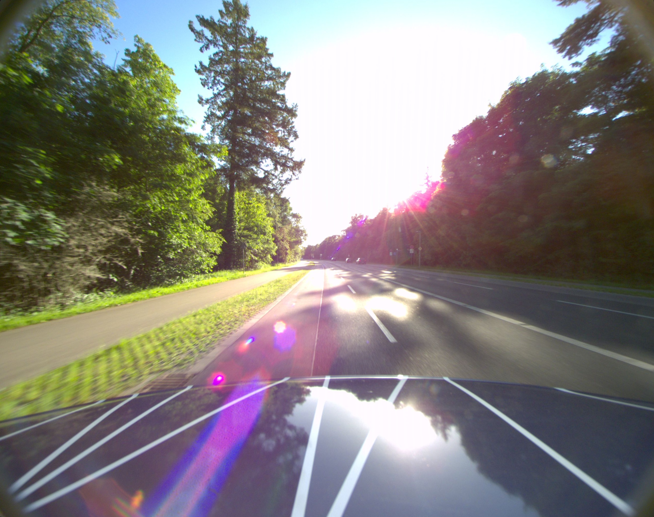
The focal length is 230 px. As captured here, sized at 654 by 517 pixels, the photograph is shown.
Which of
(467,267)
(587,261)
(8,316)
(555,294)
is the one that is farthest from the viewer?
(467,267)

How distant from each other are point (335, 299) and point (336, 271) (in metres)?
17.7

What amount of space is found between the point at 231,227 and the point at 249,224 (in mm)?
7354

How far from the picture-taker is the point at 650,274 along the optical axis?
11.7 metres

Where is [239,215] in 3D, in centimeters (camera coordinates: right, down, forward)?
(-987, -507, 2556)

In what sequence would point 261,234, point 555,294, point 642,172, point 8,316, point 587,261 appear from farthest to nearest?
1. point 261,234
2. point 587,261
3. point 642,172
4. point 555,294
5. point 8,316

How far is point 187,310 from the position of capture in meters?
7.65

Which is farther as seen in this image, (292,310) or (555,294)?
(555,294)

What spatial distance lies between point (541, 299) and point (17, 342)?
14.4 m

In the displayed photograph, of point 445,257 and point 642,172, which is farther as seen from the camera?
point 445,257

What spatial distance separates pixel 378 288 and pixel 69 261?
12.0m

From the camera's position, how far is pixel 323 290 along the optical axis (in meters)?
12.0

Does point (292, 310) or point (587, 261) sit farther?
point (587, 261)

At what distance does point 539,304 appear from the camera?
7.46 metres

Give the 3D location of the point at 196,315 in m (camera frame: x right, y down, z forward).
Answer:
(-3.76, 1.56, 6.54)

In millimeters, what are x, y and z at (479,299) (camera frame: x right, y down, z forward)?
(5637, 1415, 8578)

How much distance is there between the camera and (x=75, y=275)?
23.9 ft

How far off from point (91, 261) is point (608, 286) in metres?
22.3

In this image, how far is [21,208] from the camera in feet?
18.8

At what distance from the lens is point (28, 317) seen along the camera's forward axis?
654 centimetres

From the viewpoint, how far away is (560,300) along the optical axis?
796 centimetres

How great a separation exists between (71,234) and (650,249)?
79.6ft

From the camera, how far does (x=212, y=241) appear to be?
1653cm
